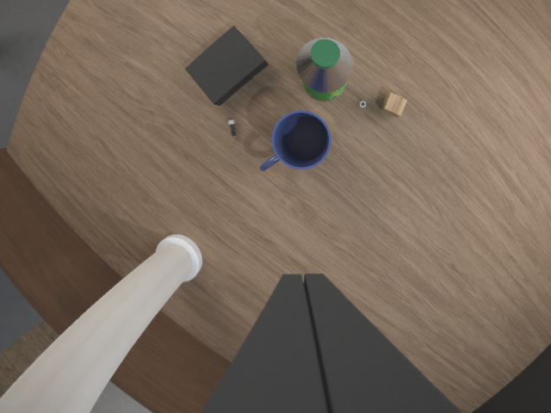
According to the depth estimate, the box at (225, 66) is 42.1 cm from the camera.
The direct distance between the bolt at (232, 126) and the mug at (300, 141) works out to 11.0 cm.
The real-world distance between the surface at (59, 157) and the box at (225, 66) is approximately 42.7 cm.
